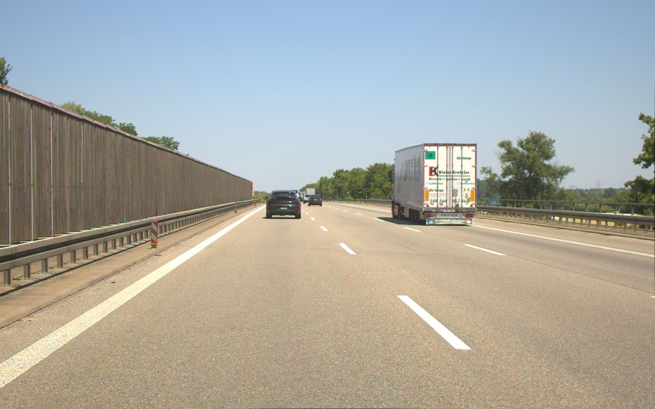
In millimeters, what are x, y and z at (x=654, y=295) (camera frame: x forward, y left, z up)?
(17738, -5001, -1431)

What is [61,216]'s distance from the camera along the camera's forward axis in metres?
26.0

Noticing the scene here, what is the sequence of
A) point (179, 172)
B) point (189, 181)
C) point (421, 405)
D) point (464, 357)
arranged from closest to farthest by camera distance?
point (421, 405)
point (464, 357)
point (179, 172)
point (189, 181)

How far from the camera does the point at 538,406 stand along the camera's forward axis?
8465 millimetres

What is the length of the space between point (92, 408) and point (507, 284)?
12.4 m

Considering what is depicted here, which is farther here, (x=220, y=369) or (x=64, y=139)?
(x=64, y=139)

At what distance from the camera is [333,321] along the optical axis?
13875mm

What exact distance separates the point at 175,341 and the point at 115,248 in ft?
48.1

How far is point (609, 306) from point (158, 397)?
8878mm

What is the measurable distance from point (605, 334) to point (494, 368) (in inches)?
116

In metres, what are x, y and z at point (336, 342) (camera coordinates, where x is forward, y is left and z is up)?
(11.85, -0.11, -1.44)

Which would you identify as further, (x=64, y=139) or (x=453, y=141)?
(x=453, y=141)

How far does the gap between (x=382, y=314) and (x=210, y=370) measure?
4.93 m

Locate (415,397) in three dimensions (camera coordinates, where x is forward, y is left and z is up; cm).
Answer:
(881, -68, -148)

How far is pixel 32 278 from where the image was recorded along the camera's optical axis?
18.5 m

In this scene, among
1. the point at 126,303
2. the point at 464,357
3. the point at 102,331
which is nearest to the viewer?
the point at 464,357

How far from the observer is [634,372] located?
1005 centimetres

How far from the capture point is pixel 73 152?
89.6ft

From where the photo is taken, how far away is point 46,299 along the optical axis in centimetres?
1542

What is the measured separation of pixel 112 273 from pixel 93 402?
1162 centimetres

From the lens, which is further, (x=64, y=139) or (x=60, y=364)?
(x=64, y=139)

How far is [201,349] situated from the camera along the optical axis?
1125cm

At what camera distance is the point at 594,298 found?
17127 mm
